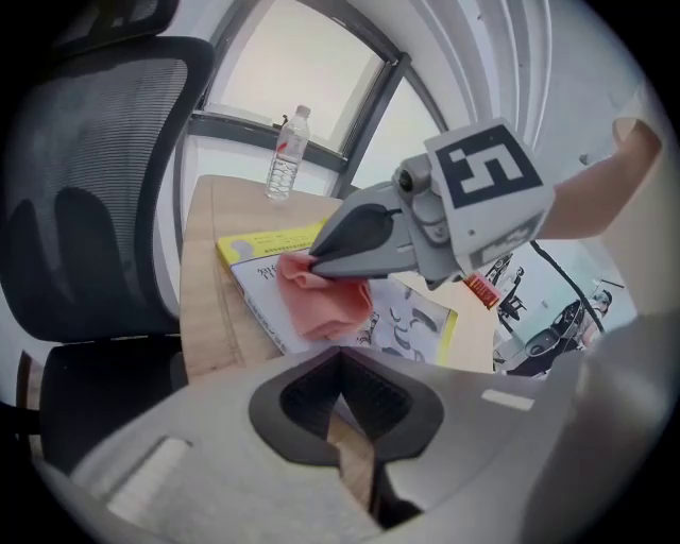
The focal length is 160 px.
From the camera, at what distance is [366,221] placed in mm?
160

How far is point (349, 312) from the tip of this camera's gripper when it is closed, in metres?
0.031

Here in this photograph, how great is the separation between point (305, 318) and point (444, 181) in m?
0.134

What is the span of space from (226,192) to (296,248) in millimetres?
259

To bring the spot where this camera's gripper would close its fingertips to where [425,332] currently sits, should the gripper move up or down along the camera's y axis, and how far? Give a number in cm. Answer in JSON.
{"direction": "down", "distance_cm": 2.2}

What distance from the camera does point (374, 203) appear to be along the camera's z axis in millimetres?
141

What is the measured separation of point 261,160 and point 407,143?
1175 mm

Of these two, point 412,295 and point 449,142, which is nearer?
point 449,142

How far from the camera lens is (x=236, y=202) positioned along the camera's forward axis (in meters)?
0.275

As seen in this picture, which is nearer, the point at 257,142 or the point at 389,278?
the point at 389,278

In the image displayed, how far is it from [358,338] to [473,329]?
299 mm

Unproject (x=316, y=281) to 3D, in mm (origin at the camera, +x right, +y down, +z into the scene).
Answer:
(-22, 11, 144)

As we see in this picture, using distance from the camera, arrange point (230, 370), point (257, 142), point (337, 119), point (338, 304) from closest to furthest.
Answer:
point (230, 370)
point (338, 304)
point (257, 142)
point (337, 119)

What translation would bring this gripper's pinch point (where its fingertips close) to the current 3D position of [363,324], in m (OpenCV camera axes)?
(0.015, 0.000, 0.038)

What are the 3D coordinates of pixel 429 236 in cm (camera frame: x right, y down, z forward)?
(6.1, -2.2, 10.1)

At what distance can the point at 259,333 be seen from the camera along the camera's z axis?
11.6 centimetres

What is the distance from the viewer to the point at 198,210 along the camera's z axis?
20.3 cm

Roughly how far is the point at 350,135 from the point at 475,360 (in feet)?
3.826

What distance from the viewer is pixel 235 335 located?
10.5 cm

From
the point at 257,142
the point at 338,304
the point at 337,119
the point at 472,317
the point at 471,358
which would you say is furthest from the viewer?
the point at 337,119

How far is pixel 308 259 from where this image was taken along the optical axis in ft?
0.520

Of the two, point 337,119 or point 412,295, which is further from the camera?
point 337,119

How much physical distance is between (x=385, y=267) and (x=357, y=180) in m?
1.169

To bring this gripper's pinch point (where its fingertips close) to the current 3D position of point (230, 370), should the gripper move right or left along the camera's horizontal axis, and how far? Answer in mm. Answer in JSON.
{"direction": "left", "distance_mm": 82}

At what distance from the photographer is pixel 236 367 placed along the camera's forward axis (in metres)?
0.089

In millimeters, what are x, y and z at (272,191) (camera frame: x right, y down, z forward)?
(-164, -187, 351)

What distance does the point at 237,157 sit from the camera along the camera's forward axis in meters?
0.598
